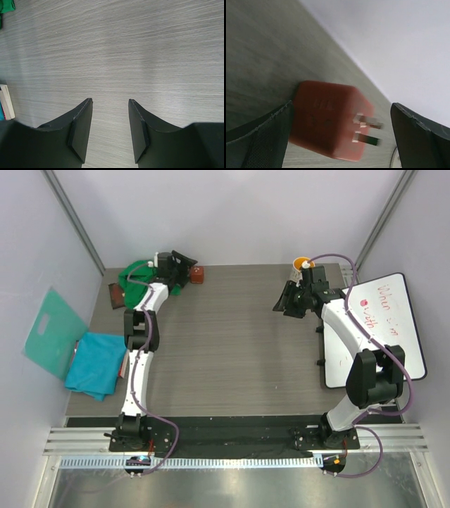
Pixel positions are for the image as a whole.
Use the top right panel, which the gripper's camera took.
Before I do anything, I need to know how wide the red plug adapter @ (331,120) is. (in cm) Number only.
7

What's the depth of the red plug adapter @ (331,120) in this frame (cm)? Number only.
14

